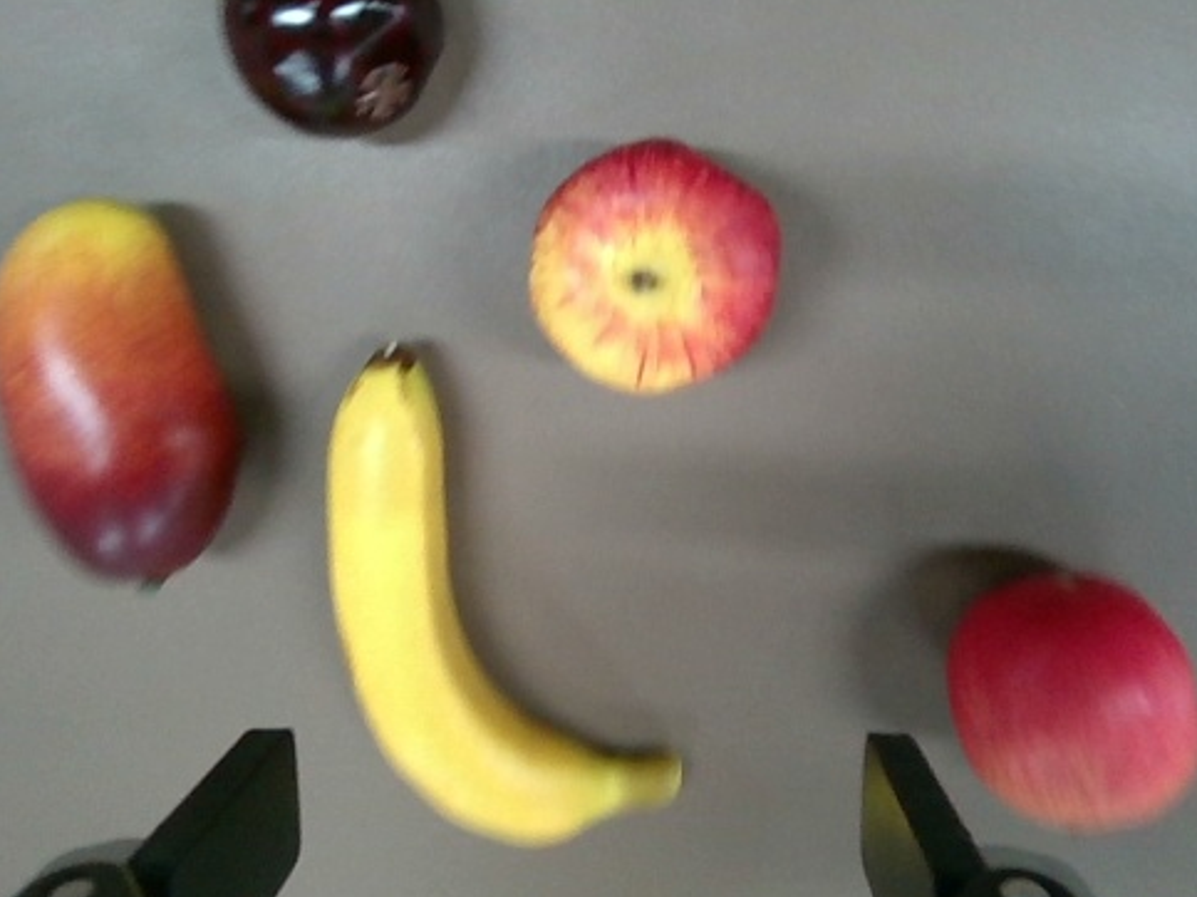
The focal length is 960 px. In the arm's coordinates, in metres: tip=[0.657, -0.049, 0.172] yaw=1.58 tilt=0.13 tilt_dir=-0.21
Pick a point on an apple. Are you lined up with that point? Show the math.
Apple: pixel (657, 251)
Spot straight below the gripper: (624, 489)
Gap right in the image: about 0.014 m
Gap up in the image: about 0.085 m
Image right, in the arm's axes = (cos(yaw), sin(yaw)) = (cos(1.58), sin(1.58)) = (-0.009, 1.000)
Image up, in the arm's axes = (-sin(yaw), cos(yaw)) = (-1.000, -0.009)
Move = gap right * image right + gap up * image up = 0.014 * (-0.009, 1.000) + 0.085 * (-1.000, -0.009) = (-0.085, 0.013) m
Target = tip + move = (0.657, -0.049) + (-0.085, 0.013) = (0.572, -0.036) m
Distance to move = sqrt((-0.085)^2 + 0.013^2) = 0.086 m
Lined up (within 0.02 m)? 0.086 >= 0.02, so no
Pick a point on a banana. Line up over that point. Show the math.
Banana: pixel (491, 769)
Spot straight below the gripper: (624, 489)
Gap right in the image: about -0.048 m
Gap up in the image: about -0.092 m
Image right, in the arm's axes = (cos(yaw), sin(yaw)) = (cos(1.58), sin(1.58)) = (-0.009, 1.000)
Image up, in the arm's axes = (-sin(yaw), cos(yaw)) = (-1.000, -0.009)
Move = gap right * image right + gap up * image up = -0.048 * (-0.009, 1.000) + (-0.092) * (-1.000, -0.009) = (0.092, -0.047) m
Target = tip + move = (0.657, -0.049) + (0.092, -0.047) = (0.749, -0.096) m
Distance to move = sqrt(0.092^2 + (-0.047)^2) = 0.103 m
Already lined up (within 0.02 m)? 0.103 >= 0.02, so no
